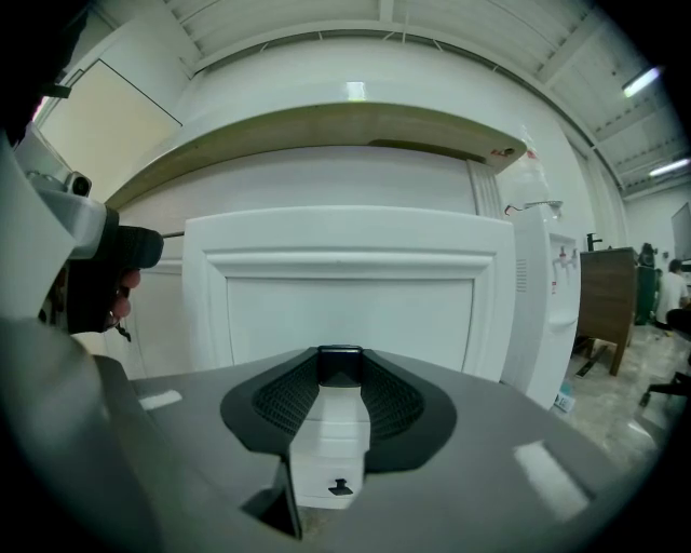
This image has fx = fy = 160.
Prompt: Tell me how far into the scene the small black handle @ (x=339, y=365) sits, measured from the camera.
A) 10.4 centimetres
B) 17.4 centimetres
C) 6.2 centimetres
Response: A) 10.4 centimetres

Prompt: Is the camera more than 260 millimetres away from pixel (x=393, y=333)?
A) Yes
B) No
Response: B) No

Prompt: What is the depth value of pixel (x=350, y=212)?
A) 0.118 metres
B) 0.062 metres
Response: A) 0.118 metres

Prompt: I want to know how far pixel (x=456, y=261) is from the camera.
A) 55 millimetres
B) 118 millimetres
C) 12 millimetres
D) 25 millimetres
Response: B) 118 millimetres

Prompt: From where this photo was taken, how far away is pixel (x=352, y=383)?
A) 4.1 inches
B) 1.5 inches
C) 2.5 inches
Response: A) 4.1 inches

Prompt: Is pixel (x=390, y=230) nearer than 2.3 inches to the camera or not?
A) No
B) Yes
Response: A) No

